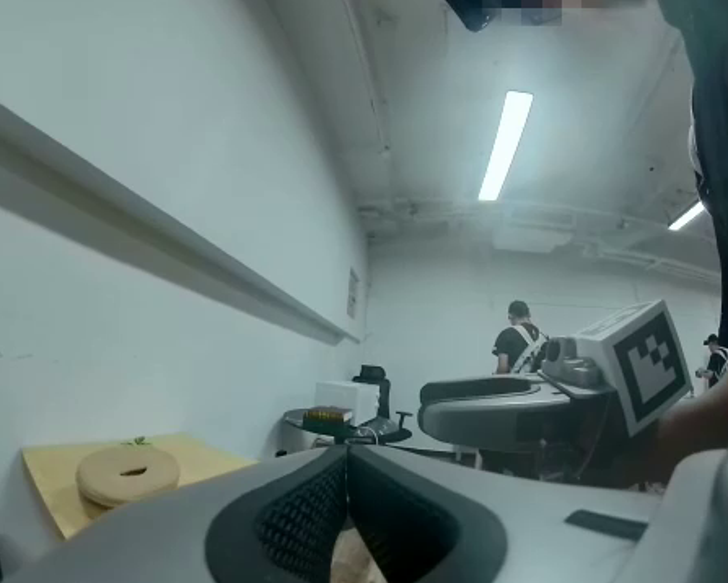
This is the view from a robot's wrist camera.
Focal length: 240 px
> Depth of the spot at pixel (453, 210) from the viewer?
approx. 2947 millimeters
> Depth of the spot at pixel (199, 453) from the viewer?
approx. 619 millimeters
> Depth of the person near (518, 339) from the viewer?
approx. 1427 millimeters
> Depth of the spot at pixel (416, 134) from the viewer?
approx. 2001 millimeters
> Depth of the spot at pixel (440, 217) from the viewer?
approx. 3108 millimeters
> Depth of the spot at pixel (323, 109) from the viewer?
approx. 1788 millimeters
